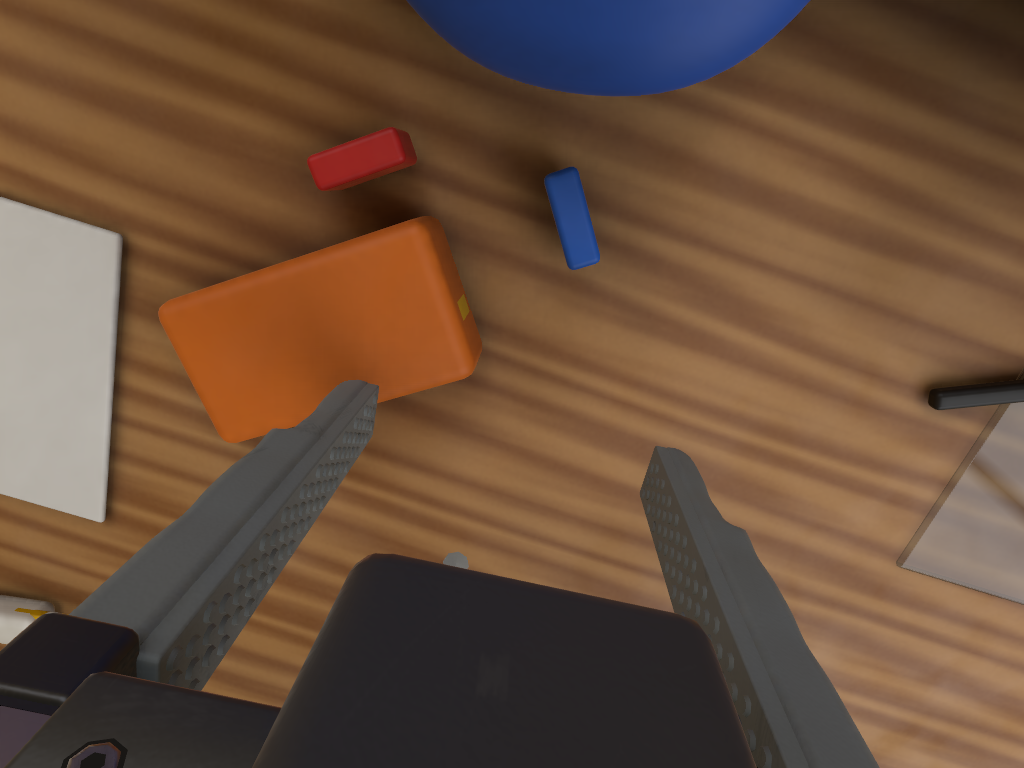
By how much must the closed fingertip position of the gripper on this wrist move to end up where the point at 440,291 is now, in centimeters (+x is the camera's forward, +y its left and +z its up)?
(-0.2, 2.1, 4.3)

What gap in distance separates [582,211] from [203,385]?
12.8 cm

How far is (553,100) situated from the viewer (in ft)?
0.570

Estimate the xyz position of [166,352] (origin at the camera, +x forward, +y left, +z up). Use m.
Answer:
(0.209, 0.127, 0.012)

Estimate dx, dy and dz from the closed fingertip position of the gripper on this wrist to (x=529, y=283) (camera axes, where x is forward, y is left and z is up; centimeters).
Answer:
(2.5, -0.6, 5.0)

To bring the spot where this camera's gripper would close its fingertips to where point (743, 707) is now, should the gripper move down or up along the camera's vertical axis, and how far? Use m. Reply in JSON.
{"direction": "down", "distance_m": 0.033}

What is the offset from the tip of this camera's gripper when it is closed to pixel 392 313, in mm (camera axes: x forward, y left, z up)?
(0, 35, 37)

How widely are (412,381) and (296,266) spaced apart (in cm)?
4.7

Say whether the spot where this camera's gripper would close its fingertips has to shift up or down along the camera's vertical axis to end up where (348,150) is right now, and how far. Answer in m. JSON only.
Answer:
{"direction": "up", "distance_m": 0.082}

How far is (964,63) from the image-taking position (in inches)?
6.46

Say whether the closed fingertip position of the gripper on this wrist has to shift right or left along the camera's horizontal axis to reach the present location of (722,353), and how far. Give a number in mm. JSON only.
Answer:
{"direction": "right", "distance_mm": 73}

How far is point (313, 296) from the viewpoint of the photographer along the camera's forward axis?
168 millimetres

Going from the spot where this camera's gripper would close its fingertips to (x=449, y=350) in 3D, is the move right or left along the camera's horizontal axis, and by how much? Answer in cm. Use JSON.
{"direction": "left", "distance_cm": 1.9}

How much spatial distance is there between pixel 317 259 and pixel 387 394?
0.147 ft

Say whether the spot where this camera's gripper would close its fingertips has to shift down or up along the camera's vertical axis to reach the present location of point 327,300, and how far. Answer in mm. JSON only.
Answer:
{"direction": "up", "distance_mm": 41}

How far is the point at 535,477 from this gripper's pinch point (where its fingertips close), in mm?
54

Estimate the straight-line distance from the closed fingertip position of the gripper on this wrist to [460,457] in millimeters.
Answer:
54

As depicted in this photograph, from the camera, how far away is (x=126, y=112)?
182mm

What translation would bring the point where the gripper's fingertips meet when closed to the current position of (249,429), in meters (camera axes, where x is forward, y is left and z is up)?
(0.016, 0.085, 0.002)

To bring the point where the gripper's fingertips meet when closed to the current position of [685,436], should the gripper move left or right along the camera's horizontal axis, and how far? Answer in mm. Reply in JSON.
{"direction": "right", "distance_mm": 63}
